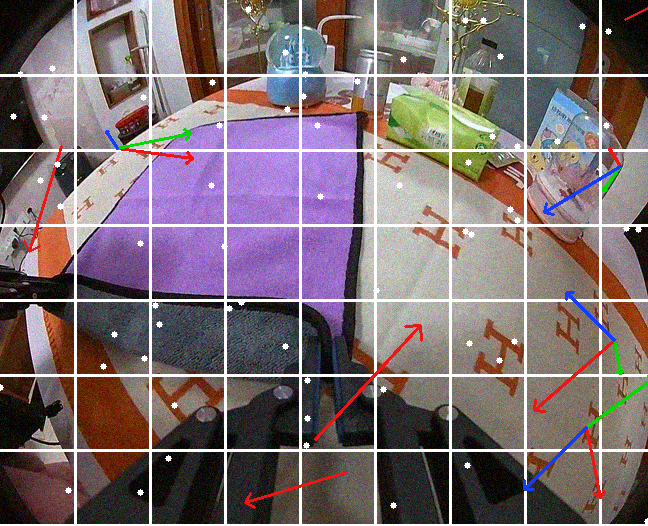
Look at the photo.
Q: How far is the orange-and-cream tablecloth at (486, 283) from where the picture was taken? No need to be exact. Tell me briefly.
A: Around 7 inches.
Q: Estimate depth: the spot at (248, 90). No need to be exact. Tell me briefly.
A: I'd estimate 16 inches.
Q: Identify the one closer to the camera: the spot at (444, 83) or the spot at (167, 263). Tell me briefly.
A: The spot at (167, 263), by the look of it.
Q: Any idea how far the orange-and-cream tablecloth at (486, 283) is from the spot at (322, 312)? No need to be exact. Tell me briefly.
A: Best guess: 5 inches.
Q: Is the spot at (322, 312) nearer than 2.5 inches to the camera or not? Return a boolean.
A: false
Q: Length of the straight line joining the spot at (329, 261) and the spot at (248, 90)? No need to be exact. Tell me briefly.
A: Around 20 inches.
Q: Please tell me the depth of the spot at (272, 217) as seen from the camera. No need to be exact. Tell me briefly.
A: Depth: 8 inches.
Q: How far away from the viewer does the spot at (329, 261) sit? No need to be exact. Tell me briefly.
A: Looks like 7 inches.
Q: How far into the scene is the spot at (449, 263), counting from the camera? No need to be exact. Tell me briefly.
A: Looks like 7 inches.
